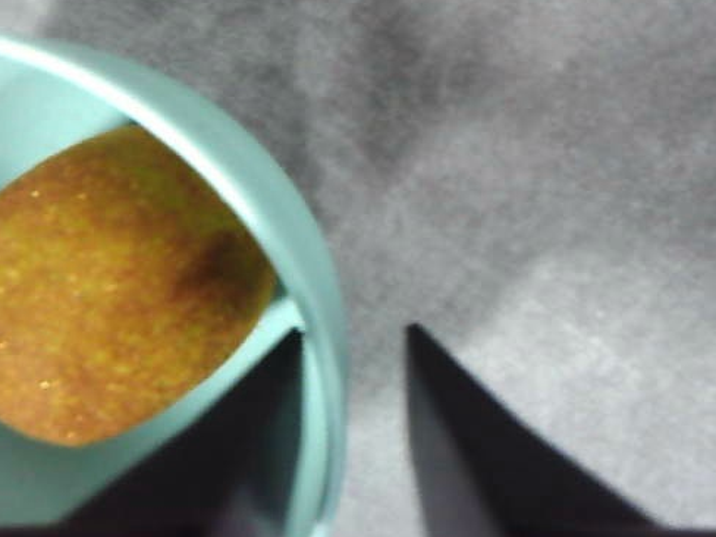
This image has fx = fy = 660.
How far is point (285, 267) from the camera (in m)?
0.09
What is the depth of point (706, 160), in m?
0.13
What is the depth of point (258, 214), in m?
0.09
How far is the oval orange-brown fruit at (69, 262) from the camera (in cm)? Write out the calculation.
Actual span ~ 5.0 cm
Edges: (10, 184), (173, 401)
Span in pixels = sqrt((173 - 10)**2 + (401 - 184)**2) = 271 px
Distance = focal length * actual span / span in pixels = 660 * 5.0 / 271 = 12.2 cm
